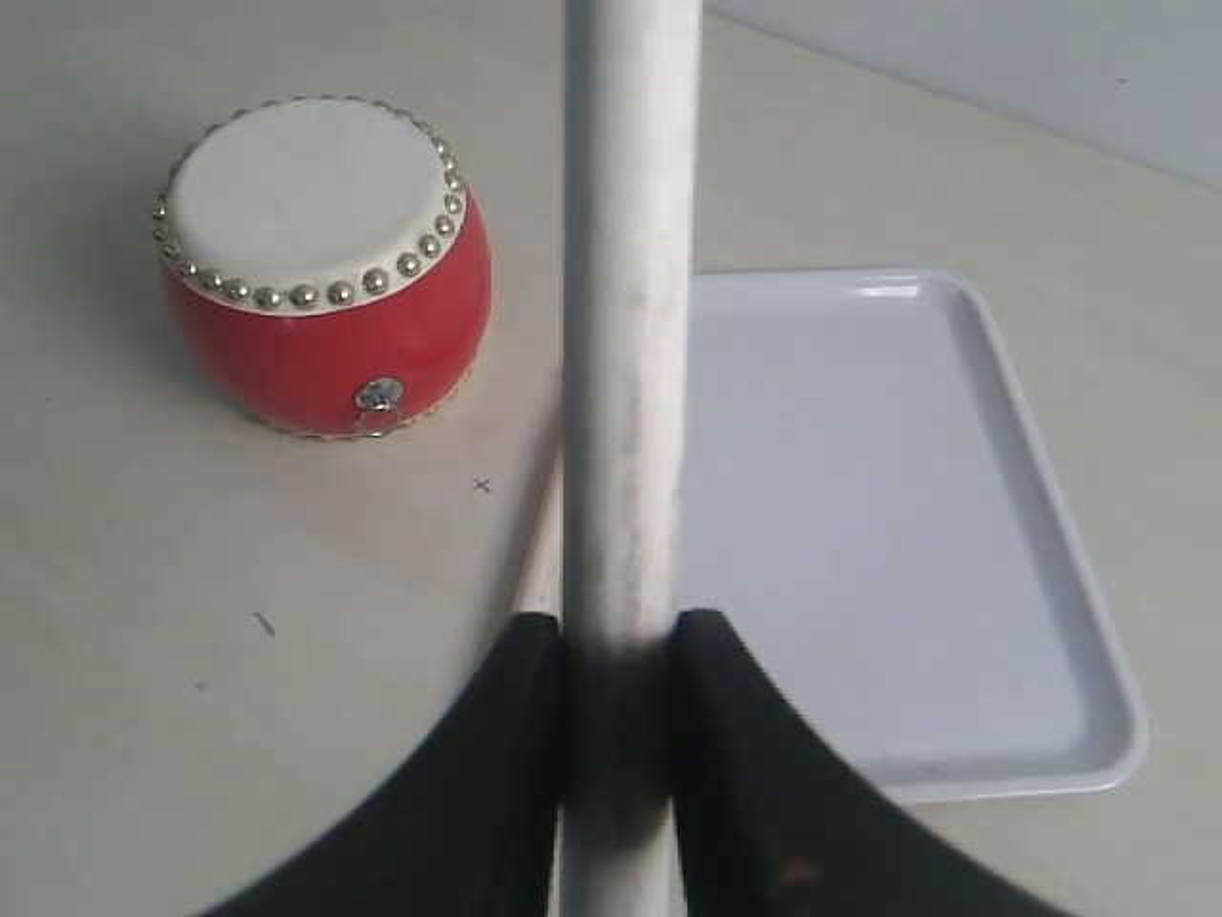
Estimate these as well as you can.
### Between the red drum at (319, 237) and the tray at (881, 533), how far is it in cm? Tell me briefly.
I get 26.3 centimetres.

### How long is the tray at (881, 533) in cm? Tell me briefly.
Roughly 26.1 centimetres.

### How far away from the viewer does the tray at (881, 533) sit in cm? Tell me briefly.
The depth is 41.1 centimetres.

### The red drum at (319, 237): how wide in cm? Tell me briefly.
The red drum at (319, 237): about 12.6 centimetres.

